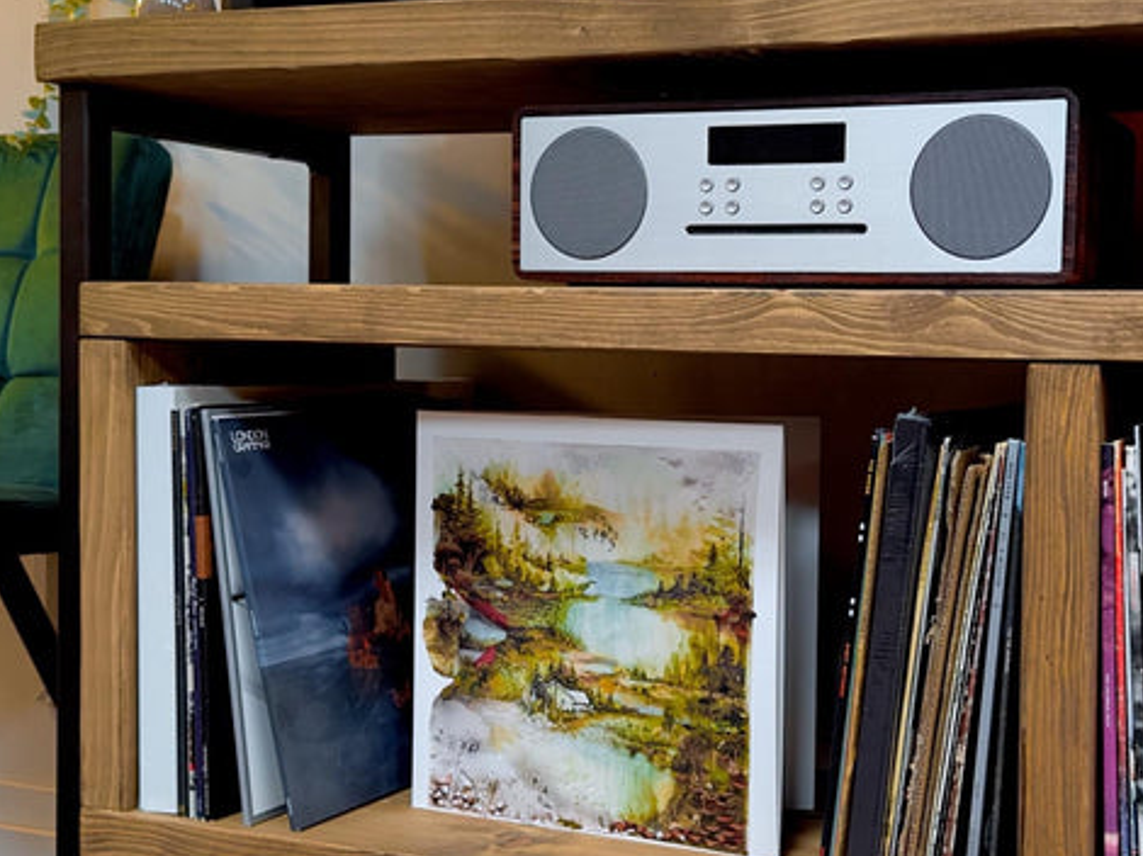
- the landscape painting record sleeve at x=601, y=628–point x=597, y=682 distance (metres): 0.04
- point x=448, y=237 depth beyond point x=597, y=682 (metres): 0.51
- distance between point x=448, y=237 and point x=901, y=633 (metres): 0.85
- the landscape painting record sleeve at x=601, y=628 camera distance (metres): 1.66
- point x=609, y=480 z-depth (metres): 1.66
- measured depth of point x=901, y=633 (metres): 1.49
